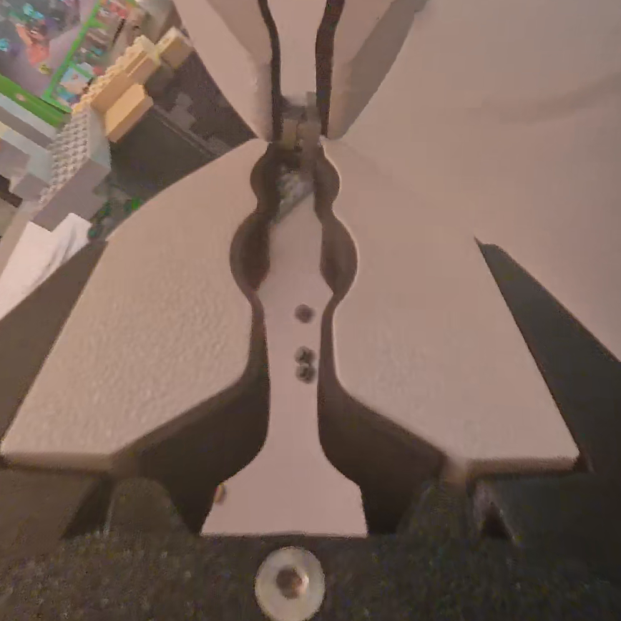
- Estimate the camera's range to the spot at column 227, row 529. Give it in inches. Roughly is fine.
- It's roughly 10 in from the lens.
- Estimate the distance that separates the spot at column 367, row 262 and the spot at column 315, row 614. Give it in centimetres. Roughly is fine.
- Close to 5 cm.
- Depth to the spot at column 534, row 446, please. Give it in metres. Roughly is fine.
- Roughly 0.07 m.
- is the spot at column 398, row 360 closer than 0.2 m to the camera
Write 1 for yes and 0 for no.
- 1
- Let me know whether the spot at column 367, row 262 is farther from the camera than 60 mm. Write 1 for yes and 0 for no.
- 1
